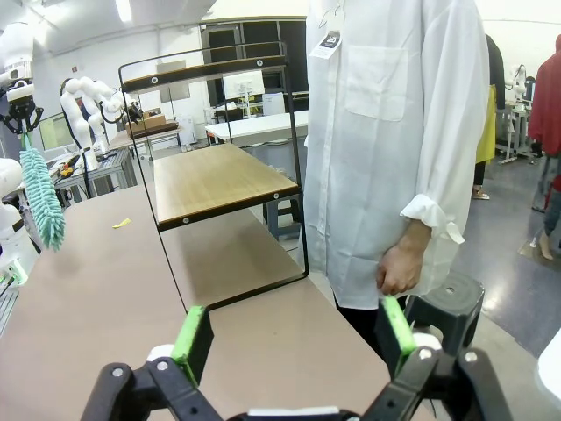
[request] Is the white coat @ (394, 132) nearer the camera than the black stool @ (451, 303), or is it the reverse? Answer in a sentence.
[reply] In the depth comparison of the white coat @ (394, 132) and the black stool @ (451, 303), the closer one is the white coat.
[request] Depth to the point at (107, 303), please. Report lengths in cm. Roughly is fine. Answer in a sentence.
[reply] Along the camera's viewing axis, the point at (107, 303) is 49 cm out.
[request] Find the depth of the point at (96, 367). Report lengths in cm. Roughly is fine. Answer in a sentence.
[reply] The range from the camera to the point at (96, 367) is 36 cm.
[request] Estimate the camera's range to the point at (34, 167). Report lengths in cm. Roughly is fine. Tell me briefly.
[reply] The point at (34, 167) is at a depth of 58 cm.
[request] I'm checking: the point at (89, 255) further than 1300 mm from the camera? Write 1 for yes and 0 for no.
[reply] 0
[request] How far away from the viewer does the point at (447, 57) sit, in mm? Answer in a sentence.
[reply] The distance between the lens and the point at (447, 57) is 386 mm.
